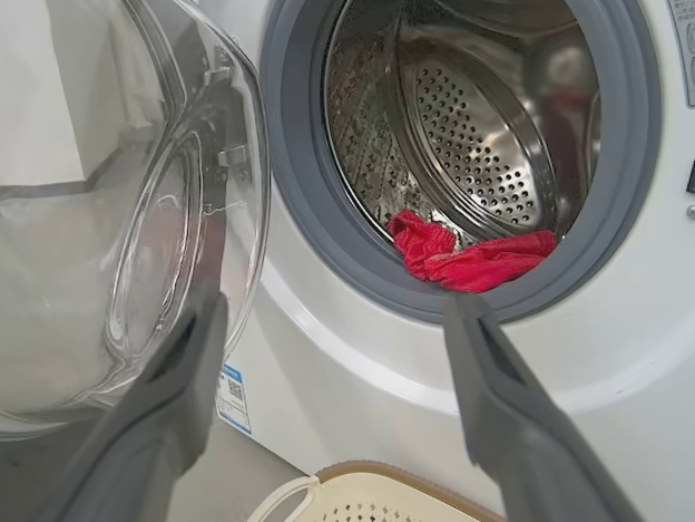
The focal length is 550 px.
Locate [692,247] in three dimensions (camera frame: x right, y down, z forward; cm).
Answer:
(20.8, -0.8, 34.1)

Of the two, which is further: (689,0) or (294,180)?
(294,180)

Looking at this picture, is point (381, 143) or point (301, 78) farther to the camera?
point (381, 143)

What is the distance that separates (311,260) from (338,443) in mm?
215

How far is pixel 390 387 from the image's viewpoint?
0.529 meters

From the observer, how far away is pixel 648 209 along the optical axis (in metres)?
0.350

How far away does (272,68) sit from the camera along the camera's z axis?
0.490 metres

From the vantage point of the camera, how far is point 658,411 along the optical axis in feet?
1.222

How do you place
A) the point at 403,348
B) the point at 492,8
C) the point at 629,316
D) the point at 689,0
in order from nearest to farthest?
the point at 689,0, the point at 629,316, the point at 403,348, the point at 492,8

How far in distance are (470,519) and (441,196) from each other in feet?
1.605

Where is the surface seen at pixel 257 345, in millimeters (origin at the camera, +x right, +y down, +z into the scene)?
(-107, 98, 637)

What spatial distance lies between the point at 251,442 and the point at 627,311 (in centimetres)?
55.2

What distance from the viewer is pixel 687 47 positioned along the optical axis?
30.5cm

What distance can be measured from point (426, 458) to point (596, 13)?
401 mm

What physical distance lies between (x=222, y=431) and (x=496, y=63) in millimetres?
636

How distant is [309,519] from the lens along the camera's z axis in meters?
0.532

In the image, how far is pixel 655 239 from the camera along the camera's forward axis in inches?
13.90

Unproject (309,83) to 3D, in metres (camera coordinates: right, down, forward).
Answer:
(-0.039, -0.175, 0.536)

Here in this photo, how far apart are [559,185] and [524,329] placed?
0.371 m

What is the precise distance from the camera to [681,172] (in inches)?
13.02

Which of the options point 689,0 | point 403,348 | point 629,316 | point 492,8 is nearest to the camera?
point 689,0

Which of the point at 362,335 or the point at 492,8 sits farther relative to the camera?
the point at 492,8

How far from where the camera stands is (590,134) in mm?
678
